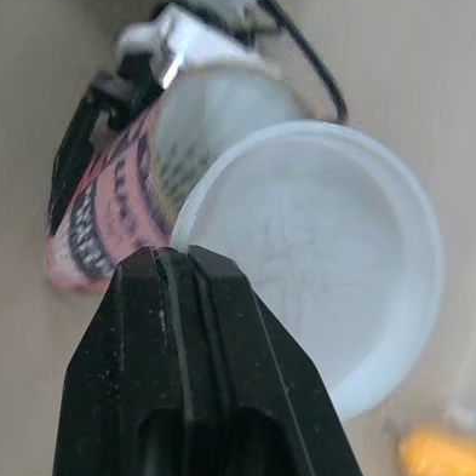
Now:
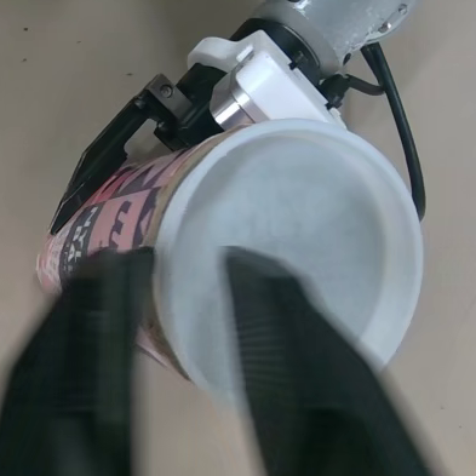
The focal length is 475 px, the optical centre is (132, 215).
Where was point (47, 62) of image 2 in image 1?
[2, 79]
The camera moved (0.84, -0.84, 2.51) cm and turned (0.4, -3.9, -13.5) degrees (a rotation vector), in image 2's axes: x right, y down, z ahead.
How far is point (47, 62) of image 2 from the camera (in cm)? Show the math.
Same point in image 1: (2, 79)
Lens distortion: small
With the camera's turn undone = (2, 79) rotated by (-0.4, 3.9, 13.5) degrees = (70, 62)
Parallax in x = 70 - 47 = 23 px
Pixels from centre = 70 - 132 = -62 px
Depth = (focal length * move right - pixels from centre * move ahead) / parallax = (475 * 0.84 - (-62) * 2.51) / 23 = (399 - (-155.62)) / 23 = 554.62 / 23 = 24.1 cm
